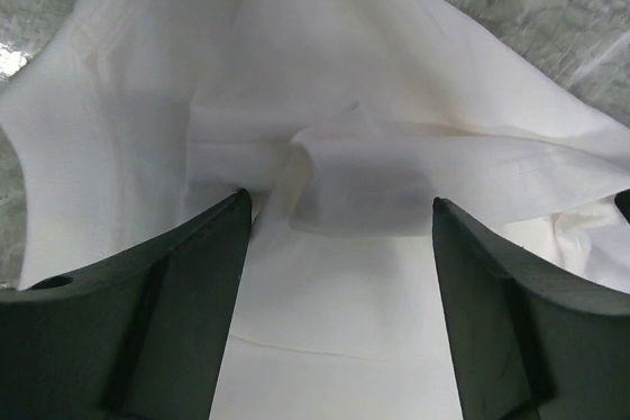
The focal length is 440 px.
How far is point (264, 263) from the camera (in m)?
0.17
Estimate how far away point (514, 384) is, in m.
0.07
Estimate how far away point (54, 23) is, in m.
0.12
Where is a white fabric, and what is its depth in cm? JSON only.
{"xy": [245, 48], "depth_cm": 13.9}
